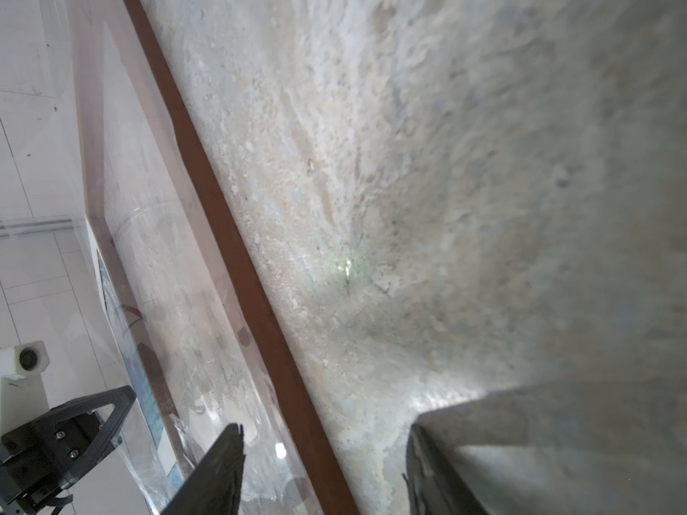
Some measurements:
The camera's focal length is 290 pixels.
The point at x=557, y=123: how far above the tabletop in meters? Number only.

0.000

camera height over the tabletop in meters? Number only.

0.072

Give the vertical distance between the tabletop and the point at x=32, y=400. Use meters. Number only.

0.109

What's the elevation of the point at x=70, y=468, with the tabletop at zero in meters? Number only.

0.097

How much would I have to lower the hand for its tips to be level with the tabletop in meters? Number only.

0.021

